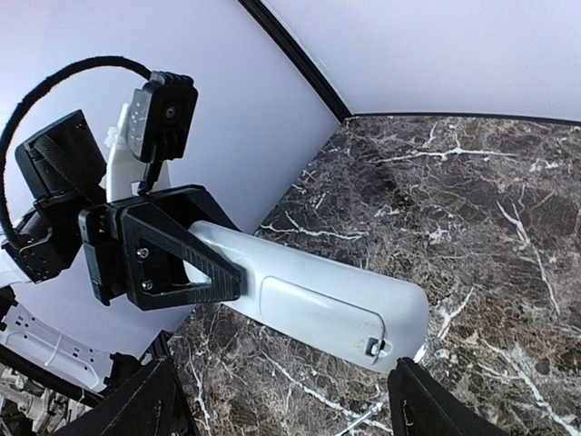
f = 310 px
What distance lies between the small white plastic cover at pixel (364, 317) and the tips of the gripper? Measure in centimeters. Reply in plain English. Distance from the fingertips to the small white plastic cover at pixel (364, 317): 4.1 cm.
